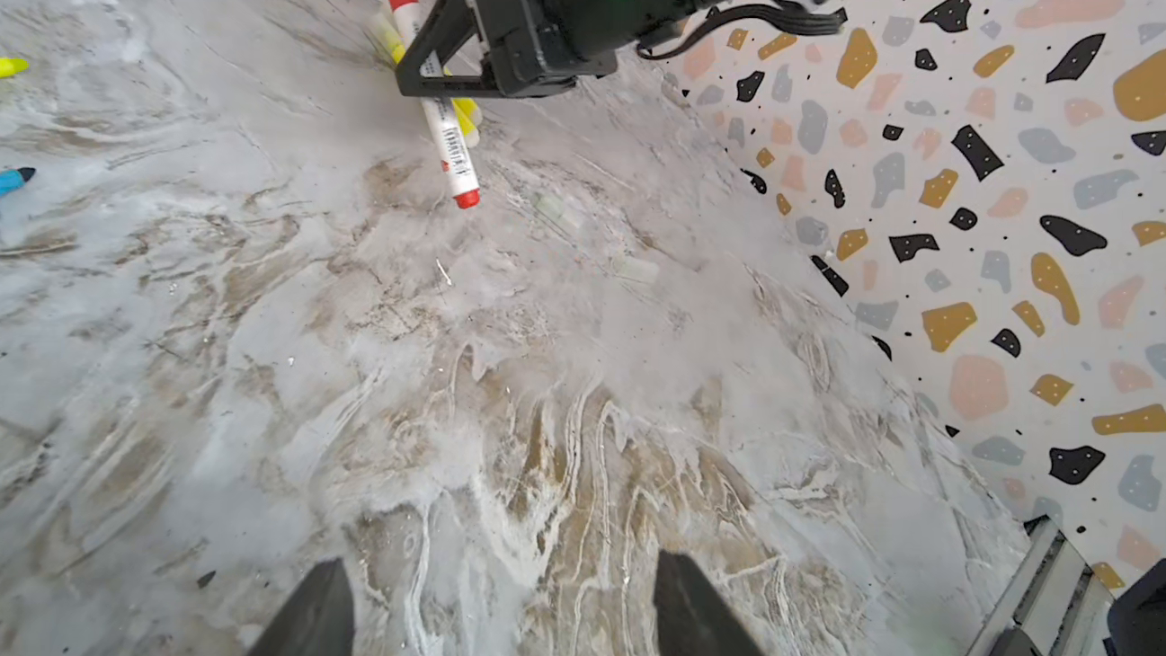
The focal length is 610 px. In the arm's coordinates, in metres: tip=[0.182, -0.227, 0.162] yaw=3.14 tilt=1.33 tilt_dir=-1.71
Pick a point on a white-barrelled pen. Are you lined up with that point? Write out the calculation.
White-barrelled pen: at (450, 142)
Where the gripper would land if lowered straight down: below the picture
Gap right in the picture ≈ 0.024 m
Gap up in the picture ≈ 0.272 m
Picture right, in the arm's axes = (cos(yaw), sin(yaw)) = (cos(3.14), sin(3.14)) = (-1.000, 0.002)
Picture up, in the arm's axes = (-sin(yaw), cos(yaw)) = (-0.002, -1.000)
Move = gap right × picture right + gap up × picture up = 0.024 × (-1.000, 0.002) + 0.272 × (-0.002, -1.000) = (-0.025, -0.272) m
New position = tip + move = (0.182, -0.227) + (-0.025, -0.272) = (0.157, -0.499) m
Length of the move = √((-0.025)² + (-0.272)²) = 0.273 m
Lined up (within 0.02 m)? 0.273 ≥ 0.02, so no
